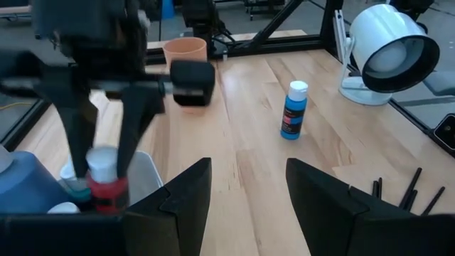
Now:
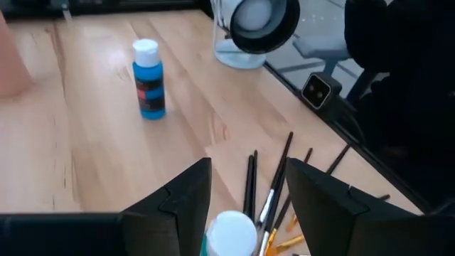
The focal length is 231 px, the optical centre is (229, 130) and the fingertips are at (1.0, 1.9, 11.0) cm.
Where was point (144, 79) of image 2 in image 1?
[293, 109]
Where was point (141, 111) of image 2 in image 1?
[282, 132]
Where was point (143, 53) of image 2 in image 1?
[297, 91]
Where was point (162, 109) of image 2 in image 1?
[298, 132]
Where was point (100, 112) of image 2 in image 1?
[252, 130]
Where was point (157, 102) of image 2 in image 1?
[296, 127]
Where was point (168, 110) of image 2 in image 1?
[302, 133]
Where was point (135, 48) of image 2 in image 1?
[291, 87]
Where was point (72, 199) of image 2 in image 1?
[239, 186]
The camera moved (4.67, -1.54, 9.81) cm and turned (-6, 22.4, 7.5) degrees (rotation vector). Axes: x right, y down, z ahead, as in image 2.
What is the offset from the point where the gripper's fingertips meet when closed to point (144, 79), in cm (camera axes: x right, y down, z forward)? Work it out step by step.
Same point in image 1: (293, 109)
Lens distortion: small
With the camera's turn undone = (293, 109) rotated by (6, -22.4, -7.5) degrees = (197, 83)
Shift in x = 197 - 144 = 53 px
Pixels from centre = 197 - 229 = -32 px
Depth = (focal length * move right - pixels from centre * move ahead) / shift = (231 * 4.67 - (-32) * 9.81) / 53 = (1078.77 - (-313.92)) / 53 = 1392.69 / 53 = 26.3 cm
Right of the camera = (x - centre x) * depth / focal length = (144 - 229) * 26.3 / 231 = -9.7 cm
Down from the camera = (y - centre y) * depth / focal length = (79 - 130) * 26.3 / 231 = -5.8 cm
Offset = (right, down, depth) - fingertips = (-9.7, -5.8, 26.3) - (1.0, 1.9, 11.0) = (-10.7, -7.7, 15.3) cm
Between the fingers? no
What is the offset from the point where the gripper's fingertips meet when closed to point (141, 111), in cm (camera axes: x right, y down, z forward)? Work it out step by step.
Same point in image 1: (282, 132)
Lens distortion: small
With the camera's turn undone = (282, 132) rotated by (6, -22.4, -7.5) degrees = (189, 107)
Shift in x = 189 - 141 = 48 px
Pixels from centre = 189 - 229 = -40 px
Depth = (focal length * move right - pixels from centre * move ahead) / shift = (231 * 4.67 - (-40) * 9.81) / 48 = (1078.77 - (-392.4)) / 48 = 1471.17 / 48 = 30.6 cm
Right of the camera = (x - centre x) * depth / focal length = (141 - 229) * 30.6 / 231 = -11.7 cm
Down from the camera = (y - centre y) * depth / focal length = (111 - 130) * 30.6 / 231 = -2.5 cm
Offset = (right, down, depth) - fingertips = (-11.7, -2.5, 30.6) - (1.0, 1.9, 11.0) = (-12.7, -4.4, 19.6) cm
Between the fingers? no
